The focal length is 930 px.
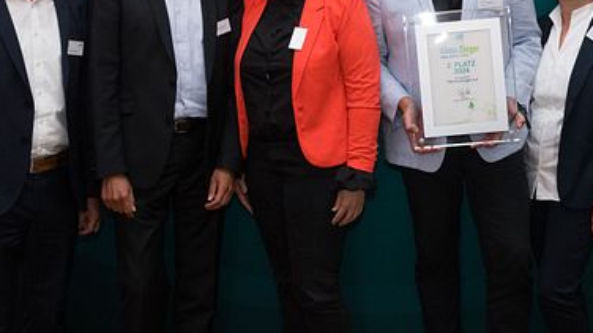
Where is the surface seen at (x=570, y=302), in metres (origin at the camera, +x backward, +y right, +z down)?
(-2.99, 0.90, 0.45)

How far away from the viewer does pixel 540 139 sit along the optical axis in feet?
9.55

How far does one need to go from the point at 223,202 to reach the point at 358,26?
726 millimetres

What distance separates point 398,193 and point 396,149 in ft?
1.36

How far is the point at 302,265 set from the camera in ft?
9.87

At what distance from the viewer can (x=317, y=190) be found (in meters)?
2.93

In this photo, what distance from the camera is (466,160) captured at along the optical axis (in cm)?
298

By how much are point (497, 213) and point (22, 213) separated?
1.46 metres

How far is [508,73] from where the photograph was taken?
2.90 metres

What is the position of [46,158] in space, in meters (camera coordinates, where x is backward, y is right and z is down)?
(-2.90, -0.74, -0.02)

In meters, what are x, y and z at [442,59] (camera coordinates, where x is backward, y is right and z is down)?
(-2.84, 0.45, -0.33)

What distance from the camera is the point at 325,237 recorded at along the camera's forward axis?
9.75 ft

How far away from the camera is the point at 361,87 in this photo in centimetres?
289

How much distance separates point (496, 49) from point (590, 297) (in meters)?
1.13

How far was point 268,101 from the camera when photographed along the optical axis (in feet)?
9.51

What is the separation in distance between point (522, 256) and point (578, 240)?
0.61 feet

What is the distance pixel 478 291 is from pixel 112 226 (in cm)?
137

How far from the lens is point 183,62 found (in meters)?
2.97
